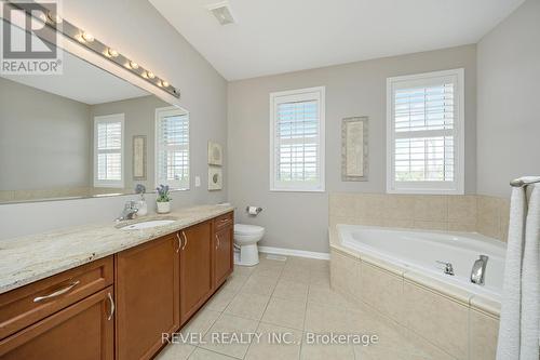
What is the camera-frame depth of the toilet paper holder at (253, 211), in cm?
299.2
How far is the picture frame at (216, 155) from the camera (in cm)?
273.2
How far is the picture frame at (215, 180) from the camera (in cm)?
274.2
